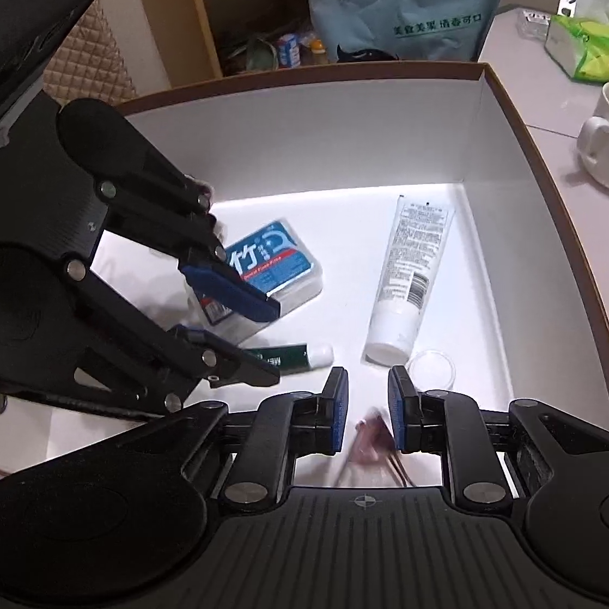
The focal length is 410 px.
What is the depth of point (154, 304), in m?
0.282
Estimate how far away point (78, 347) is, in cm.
10.0
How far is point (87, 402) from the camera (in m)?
0.099
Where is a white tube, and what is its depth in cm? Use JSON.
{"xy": [421, 226], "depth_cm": 29.4}
